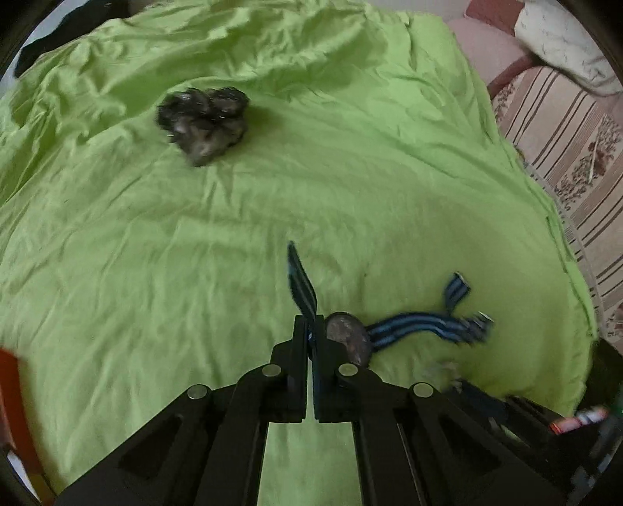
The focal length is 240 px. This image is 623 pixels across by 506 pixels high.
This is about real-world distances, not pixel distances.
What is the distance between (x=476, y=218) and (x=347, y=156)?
0.170m

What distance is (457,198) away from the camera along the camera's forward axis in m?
0.239

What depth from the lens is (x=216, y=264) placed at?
153 millimetres

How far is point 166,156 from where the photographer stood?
196mm

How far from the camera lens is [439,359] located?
0.489 ft

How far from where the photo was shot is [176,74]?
197mm

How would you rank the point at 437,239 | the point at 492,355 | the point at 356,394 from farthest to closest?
the point at 437,239
the point at 492,355
the point at 356,394

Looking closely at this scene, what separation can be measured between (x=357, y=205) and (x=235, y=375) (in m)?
0.165

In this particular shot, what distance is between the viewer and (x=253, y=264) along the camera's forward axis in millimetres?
159

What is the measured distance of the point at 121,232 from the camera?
147mm

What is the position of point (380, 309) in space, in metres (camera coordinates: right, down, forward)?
(0.051, 0.036, 0.163)

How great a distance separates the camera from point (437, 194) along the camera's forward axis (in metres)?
0.236

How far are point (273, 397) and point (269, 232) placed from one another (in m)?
0.125

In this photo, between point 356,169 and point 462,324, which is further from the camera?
point 356,169

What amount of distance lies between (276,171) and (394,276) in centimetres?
13.7

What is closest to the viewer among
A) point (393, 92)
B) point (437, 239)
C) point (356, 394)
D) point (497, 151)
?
point (356, 394)

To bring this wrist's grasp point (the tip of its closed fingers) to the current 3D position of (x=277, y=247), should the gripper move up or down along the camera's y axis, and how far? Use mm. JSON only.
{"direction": "up", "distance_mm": 43}

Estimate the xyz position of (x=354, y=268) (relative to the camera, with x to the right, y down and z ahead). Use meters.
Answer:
(0.033, 0.006, 0.176)

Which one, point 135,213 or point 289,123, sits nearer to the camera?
point 135,213

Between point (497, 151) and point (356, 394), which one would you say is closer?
point (356, 394)

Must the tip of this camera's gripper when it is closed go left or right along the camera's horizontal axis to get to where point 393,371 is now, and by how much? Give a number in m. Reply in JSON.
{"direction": "right", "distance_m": 0.057}

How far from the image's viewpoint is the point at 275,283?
0.512ft

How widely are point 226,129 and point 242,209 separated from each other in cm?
9.1

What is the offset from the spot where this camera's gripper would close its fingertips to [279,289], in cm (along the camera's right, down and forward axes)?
(-2.0, -1.6, 2.4)

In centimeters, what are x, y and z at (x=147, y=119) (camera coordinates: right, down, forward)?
(-19.3, -16.7, 19.8)

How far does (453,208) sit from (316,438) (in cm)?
25.6

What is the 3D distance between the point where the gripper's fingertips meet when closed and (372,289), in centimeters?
6.2
